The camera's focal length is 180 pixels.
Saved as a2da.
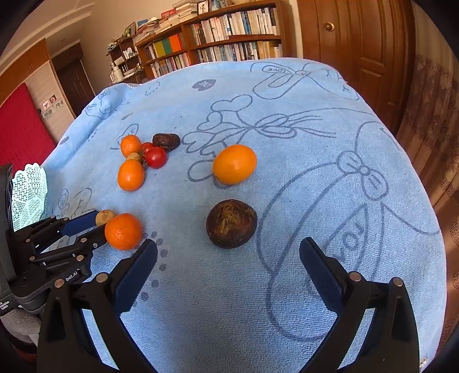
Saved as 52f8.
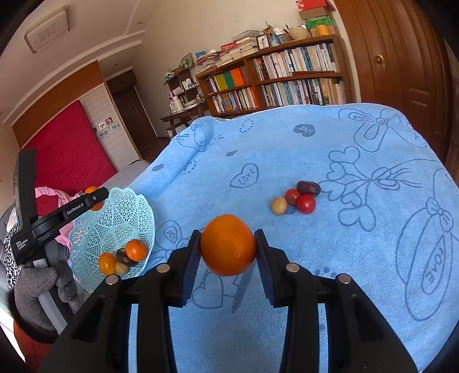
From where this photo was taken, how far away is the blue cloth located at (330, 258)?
Roughly 177 mm.
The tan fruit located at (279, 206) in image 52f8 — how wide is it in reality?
Roughly 27 mm.
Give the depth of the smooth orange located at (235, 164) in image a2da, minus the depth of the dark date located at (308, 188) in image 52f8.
-89 mm.
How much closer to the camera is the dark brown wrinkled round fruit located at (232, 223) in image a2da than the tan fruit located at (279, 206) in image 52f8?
126 mm.
